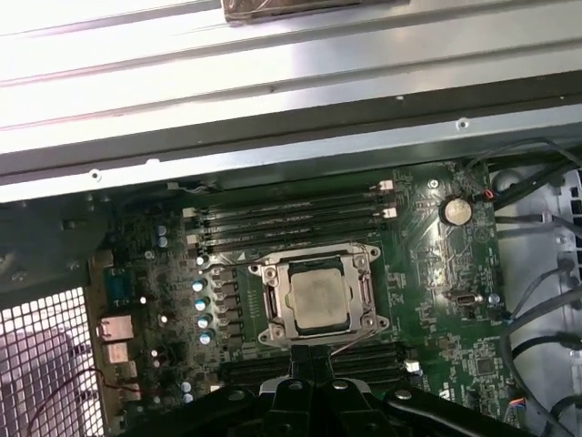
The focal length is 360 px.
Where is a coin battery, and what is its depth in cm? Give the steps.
Position in the image: (455, 211)
Endpoints: (440, 211), (472, 211)
Apparent span = 472 - 440 = 32 px
True span ≈ 2.4 cm
Depth = focal length * true span / apparent span = 360 * 2.4 / 32 = 27.0 cm
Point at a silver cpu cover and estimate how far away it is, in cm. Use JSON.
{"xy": [273, 297], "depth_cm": 27.9}
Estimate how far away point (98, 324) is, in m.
0.259
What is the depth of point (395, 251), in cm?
28.0
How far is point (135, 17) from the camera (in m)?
0.310
